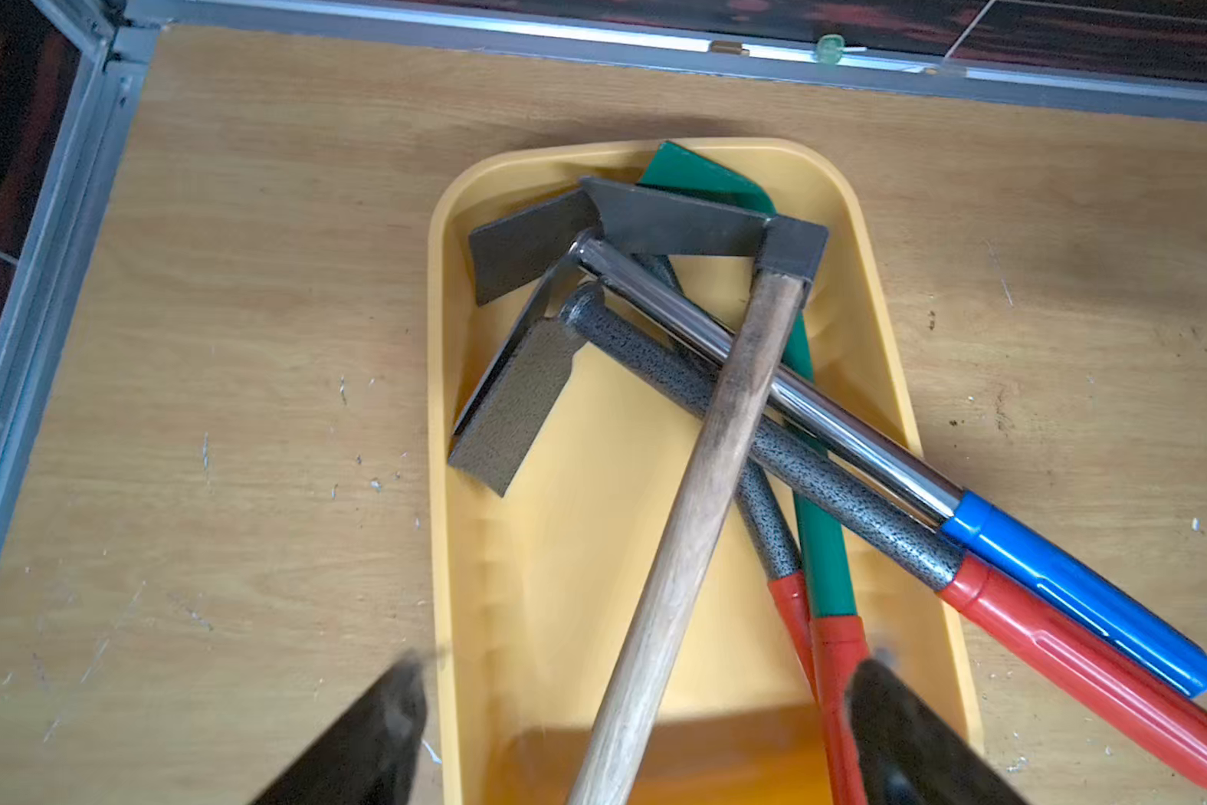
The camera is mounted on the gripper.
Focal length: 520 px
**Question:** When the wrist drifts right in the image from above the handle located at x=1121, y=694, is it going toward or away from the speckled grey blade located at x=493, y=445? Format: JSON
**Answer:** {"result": "away from"}

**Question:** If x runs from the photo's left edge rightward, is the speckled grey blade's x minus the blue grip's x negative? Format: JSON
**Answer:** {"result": "yes"}

